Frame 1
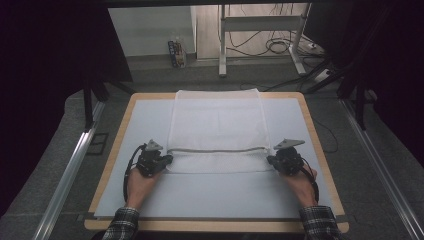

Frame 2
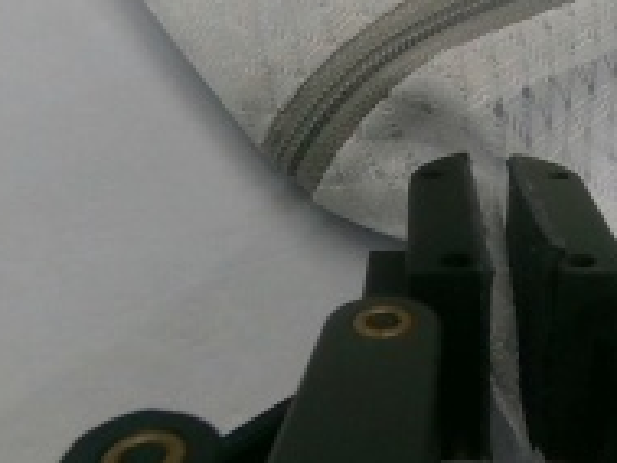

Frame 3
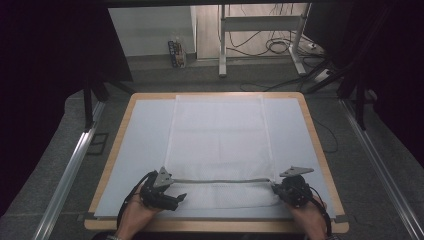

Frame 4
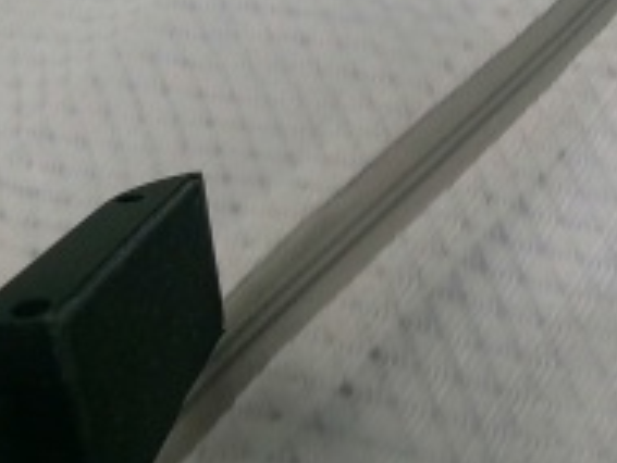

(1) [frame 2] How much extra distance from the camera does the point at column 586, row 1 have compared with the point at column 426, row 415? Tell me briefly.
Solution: 0.059 meters behind.
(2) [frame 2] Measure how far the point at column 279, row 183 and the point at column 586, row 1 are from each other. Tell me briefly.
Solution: approx 0.064 meters
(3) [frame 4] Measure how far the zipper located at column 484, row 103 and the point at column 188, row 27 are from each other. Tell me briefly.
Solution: About 0.066 meters, straight-line.
